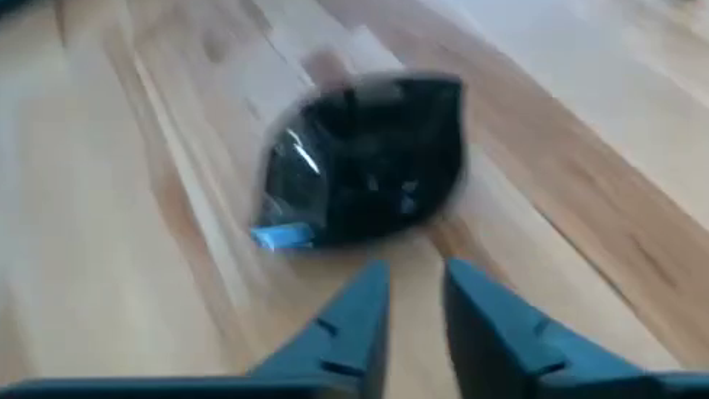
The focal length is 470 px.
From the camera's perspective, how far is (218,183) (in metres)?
0.25

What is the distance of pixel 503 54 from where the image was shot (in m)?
0.24

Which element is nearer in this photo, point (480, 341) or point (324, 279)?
point (480, 341)

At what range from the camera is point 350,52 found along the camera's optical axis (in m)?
0.27

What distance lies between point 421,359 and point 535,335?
120 millimetres

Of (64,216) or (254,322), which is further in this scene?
(64,216)

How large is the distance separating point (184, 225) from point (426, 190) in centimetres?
12.8

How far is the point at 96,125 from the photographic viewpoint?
0.30m

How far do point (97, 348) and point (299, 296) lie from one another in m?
0.10

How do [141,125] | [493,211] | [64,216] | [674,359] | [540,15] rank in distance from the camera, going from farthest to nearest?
[141,125], [64,216], [540,15], [493,211], [674,359]

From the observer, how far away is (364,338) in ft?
0.22

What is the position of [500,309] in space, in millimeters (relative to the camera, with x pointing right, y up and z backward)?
(25, -19, -78)

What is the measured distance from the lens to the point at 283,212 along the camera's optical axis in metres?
0.20

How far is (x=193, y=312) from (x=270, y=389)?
7.83 inches

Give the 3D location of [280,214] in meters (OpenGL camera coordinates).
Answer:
(-0.031, -0.006, -0.205)

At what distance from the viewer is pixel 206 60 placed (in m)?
0.30

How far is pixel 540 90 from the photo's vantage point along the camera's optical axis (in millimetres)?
225

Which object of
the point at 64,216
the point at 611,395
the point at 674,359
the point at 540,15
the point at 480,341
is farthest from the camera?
the point at 64,216

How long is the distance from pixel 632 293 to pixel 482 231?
0.06 meters

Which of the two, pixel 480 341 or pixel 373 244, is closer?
pixel 480 341

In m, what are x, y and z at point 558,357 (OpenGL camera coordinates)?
(0.028, -0.021, -0.062)

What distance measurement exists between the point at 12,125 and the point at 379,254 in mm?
278

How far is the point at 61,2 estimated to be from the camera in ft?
1.27
